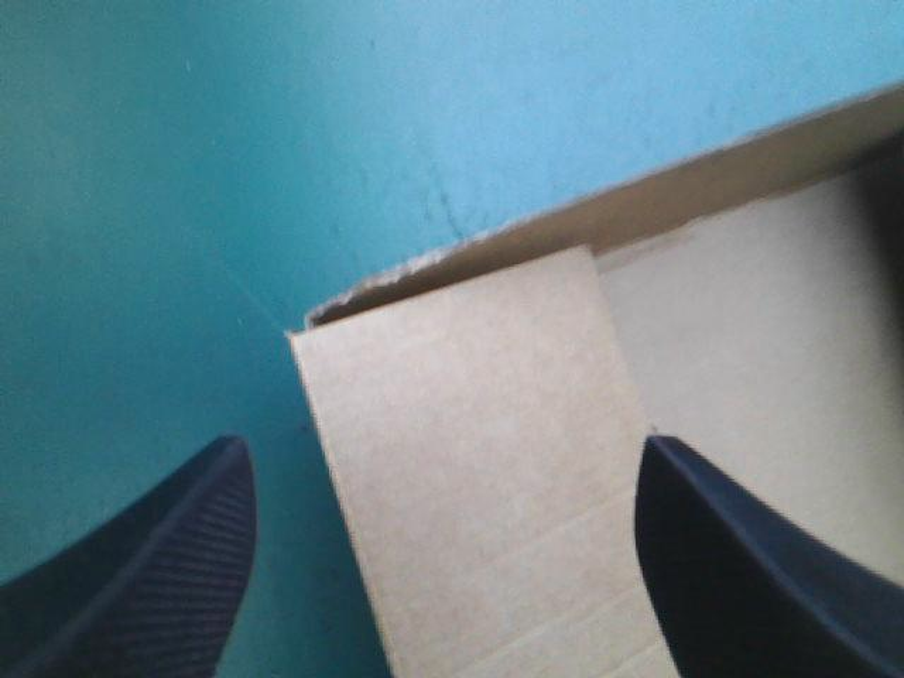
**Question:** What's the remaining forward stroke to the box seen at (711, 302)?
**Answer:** 0.167 m

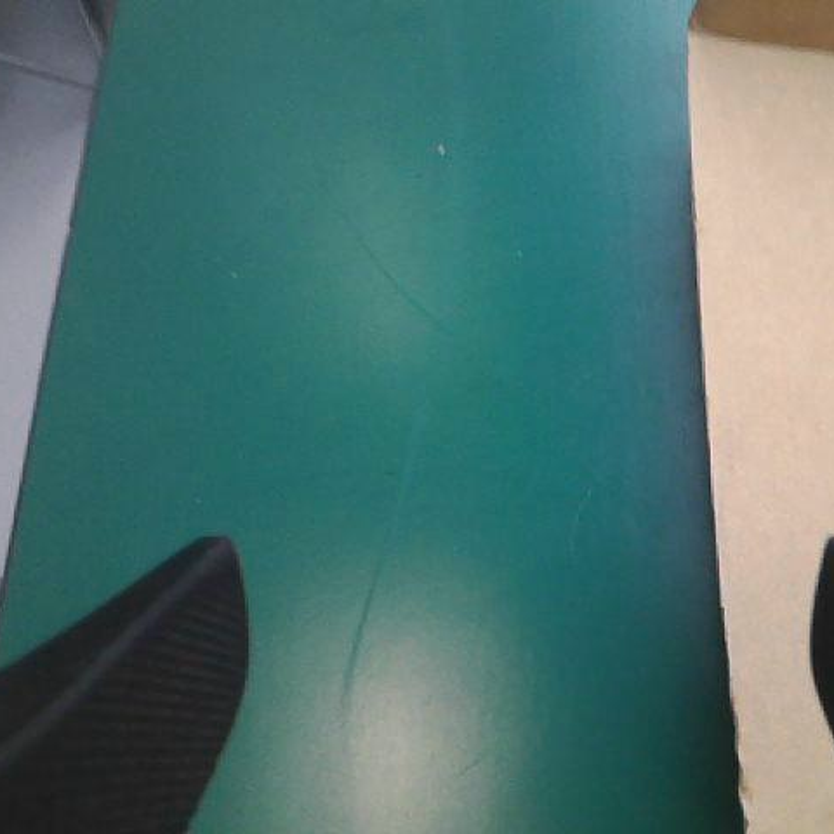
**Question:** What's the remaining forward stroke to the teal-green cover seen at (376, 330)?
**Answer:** 0.244 m

